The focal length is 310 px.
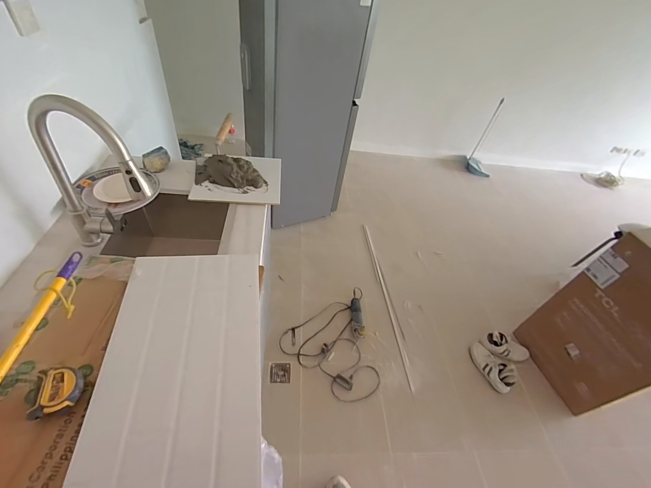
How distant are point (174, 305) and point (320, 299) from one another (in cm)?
138.3

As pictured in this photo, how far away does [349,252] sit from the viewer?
2.330 metres

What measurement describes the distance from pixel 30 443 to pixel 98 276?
0.344 m

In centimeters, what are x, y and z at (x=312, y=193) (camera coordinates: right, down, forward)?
(-10.9, -40.3, 240.3)

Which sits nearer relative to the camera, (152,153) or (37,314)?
(37,314)

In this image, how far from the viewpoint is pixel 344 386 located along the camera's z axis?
5.400ft

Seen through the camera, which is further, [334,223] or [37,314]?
[334,223]

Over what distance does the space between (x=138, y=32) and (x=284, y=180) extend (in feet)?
3.893

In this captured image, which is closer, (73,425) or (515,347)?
(73,425)

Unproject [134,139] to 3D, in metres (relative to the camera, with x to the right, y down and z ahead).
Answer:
(-0.924, -0.506, 1.455)

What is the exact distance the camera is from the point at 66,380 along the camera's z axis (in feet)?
1.817

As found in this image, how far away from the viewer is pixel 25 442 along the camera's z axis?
0.514 meters

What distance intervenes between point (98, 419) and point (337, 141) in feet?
6.495

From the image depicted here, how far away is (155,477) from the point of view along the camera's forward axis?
501 mm

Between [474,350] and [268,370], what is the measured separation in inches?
50.52

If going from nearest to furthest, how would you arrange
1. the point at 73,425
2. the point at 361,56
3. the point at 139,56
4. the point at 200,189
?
the point at 73,425, the point at 200,189, the point at 139,56, the point at 361,56

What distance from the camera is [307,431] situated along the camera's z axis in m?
1.496

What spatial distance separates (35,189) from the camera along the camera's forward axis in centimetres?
80.1

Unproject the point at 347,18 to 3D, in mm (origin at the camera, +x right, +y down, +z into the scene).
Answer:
(113, -1208, 1615)

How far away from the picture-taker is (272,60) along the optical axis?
154.9 cm

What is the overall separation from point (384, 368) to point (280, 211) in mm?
1346

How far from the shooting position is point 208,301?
728 mm

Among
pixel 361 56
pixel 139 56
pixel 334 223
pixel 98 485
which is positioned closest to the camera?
pixel 98 485
